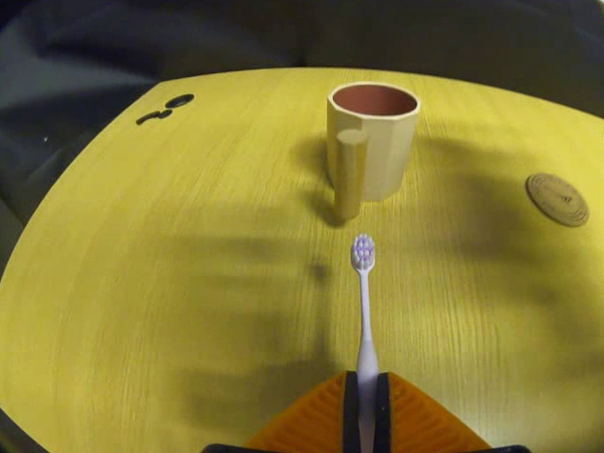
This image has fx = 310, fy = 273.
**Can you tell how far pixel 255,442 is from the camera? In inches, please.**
3.1 in

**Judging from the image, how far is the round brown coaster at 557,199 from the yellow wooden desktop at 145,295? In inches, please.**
17.2 in

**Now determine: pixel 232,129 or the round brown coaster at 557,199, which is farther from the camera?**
pixel 232,129

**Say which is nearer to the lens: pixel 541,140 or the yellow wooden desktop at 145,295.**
the yellow wooden desktop at 145,295

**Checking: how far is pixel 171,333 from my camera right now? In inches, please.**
8.0 in

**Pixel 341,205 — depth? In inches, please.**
9.4 in

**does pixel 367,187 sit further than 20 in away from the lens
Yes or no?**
no

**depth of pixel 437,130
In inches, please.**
13.8 in

